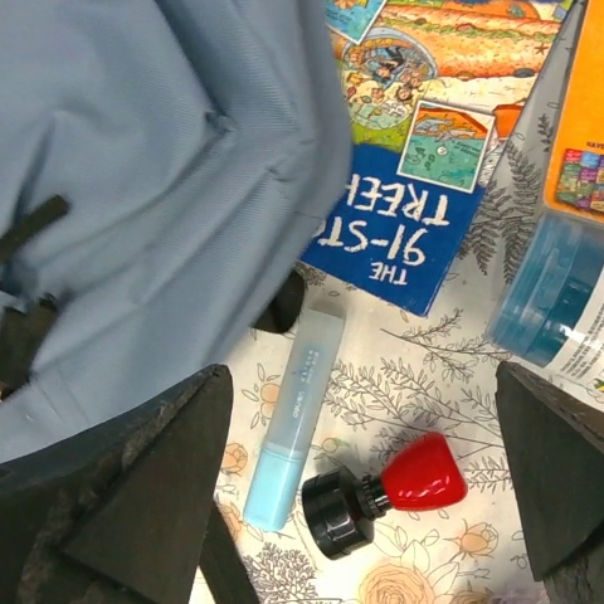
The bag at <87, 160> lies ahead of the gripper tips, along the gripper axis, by 14.2 centimeters.
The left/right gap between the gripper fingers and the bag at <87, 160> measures 13.5 centimeters to the left.
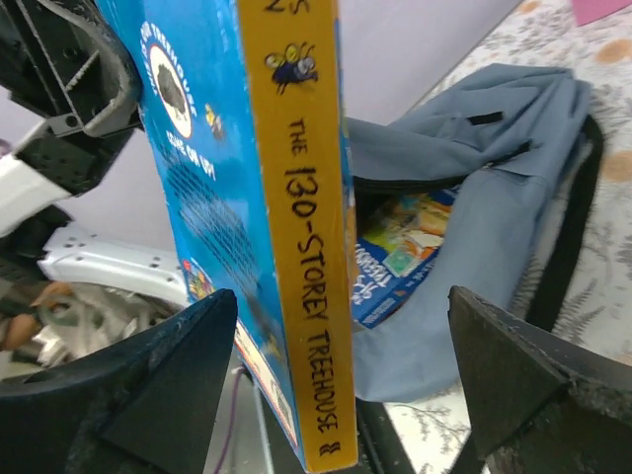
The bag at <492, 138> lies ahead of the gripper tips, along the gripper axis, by 27.0 centimeters.
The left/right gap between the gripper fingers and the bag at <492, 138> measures 14.9 centimeters to the right.
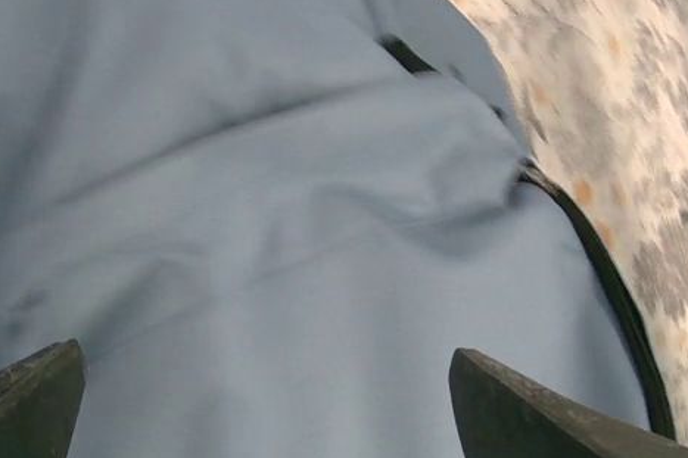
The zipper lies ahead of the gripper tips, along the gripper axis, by 11.2 centimeters.
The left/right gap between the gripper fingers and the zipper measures 16.6 centimeters to the right.
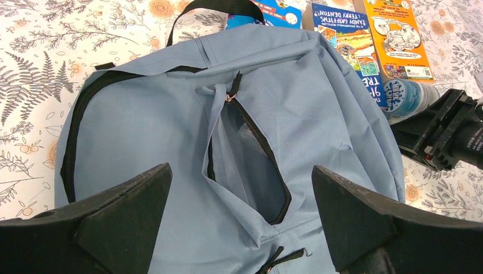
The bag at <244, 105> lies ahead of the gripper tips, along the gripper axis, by 14.2 centimeters.
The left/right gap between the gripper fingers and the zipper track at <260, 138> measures 2.2 centimeters to the right.
